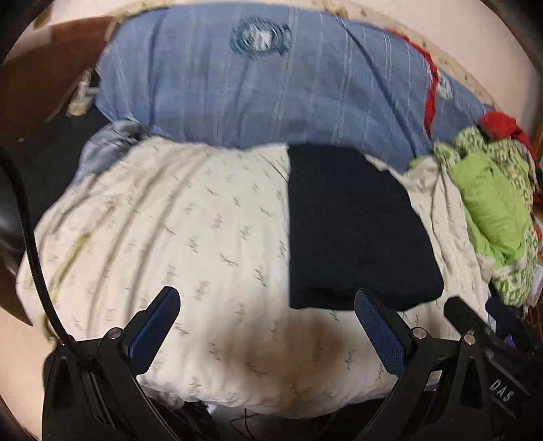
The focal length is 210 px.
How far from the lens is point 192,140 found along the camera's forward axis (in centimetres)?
50.7

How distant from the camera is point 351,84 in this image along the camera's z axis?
1.385 ft

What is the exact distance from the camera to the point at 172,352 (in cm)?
19.0

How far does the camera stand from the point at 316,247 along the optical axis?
9.40 inches

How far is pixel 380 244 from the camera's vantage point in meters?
0.243

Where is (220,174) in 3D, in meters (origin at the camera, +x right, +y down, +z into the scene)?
(-0.093, -0.106, 0.402)

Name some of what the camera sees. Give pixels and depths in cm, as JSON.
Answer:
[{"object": "white leaf-print quilt", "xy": [189, 237], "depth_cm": 28.5}, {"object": "dark navy garment", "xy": [353, 230], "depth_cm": 25.4}]

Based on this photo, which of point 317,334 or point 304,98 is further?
point 304,98

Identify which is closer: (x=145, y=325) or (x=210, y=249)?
(x=145, y=325)

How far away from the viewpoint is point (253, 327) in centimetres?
22.2

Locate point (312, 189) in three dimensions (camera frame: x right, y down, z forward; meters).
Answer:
(0.068, -0.058, 0.310)

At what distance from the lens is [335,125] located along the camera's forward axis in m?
0.475

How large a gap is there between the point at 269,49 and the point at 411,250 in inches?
21.28

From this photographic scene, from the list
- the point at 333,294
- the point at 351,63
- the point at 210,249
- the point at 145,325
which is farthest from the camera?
the point at 351,63

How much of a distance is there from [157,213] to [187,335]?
19.6 cm

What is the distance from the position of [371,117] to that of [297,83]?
0.714 ft

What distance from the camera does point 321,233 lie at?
0.251 metres

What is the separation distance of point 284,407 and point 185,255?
23.6cm
